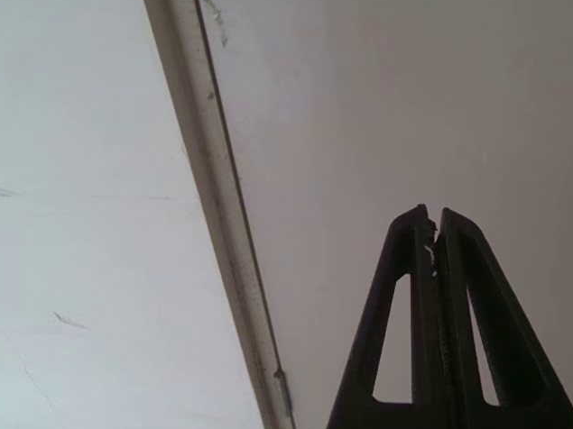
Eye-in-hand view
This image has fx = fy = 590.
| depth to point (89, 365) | 86.4 cm. |
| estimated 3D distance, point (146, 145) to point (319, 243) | 21.3 cm. |
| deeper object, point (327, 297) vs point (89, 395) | Point (89, 395). |
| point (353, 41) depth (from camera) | 52.7 cm. |
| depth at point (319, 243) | 68.1 cm. |
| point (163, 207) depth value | 65.4 cm. |
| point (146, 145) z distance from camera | 60.9 cm. |
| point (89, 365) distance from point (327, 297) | 36.6 cm. |
